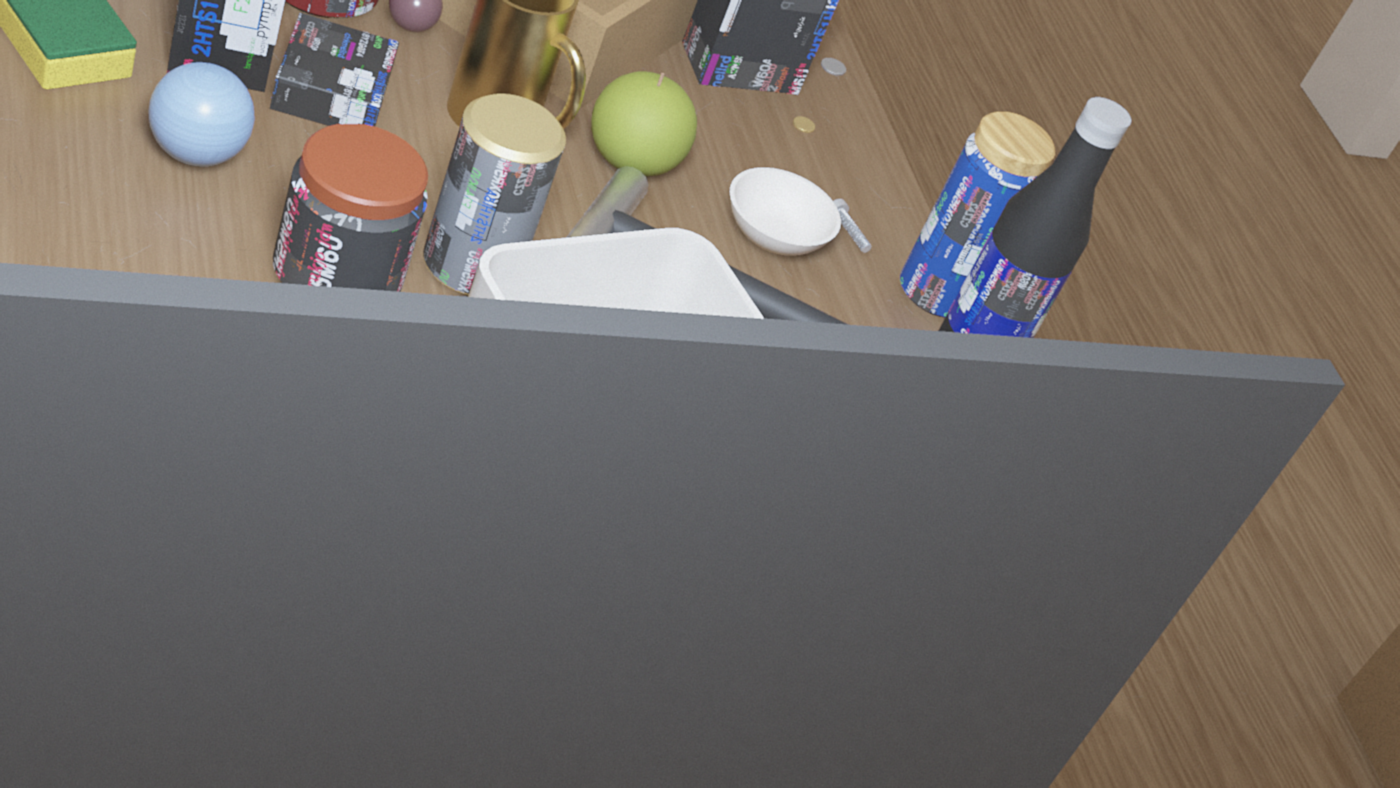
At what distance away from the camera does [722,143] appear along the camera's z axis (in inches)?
60.81

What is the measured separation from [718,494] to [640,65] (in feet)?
1.933

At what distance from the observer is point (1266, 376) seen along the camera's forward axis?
1119 millimetres

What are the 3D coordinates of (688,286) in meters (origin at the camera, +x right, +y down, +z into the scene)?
(-0.008, -0.071, 1.347)

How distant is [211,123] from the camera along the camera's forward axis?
50.96 inches

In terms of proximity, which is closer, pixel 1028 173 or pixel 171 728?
pixel 171 728

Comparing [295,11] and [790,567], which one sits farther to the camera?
[295,11]

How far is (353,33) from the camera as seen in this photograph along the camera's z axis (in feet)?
4.744

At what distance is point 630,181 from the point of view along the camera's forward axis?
1.430 meters

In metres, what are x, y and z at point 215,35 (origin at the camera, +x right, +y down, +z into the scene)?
(-0.327, -0.242, 1.377)

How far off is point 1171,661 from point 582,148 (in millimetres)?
1471

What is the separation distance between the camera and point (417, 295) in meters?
0.949

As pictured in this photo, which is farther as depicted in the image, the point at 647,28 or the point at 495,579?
the point at 647,28

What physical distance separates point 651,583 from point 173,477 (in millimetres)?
277

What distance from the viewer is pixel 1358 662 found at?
2.780 m

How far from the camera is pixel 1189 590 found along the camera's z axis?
125.5 centimetres

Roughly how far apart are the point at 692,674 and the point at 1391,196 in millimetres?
2880
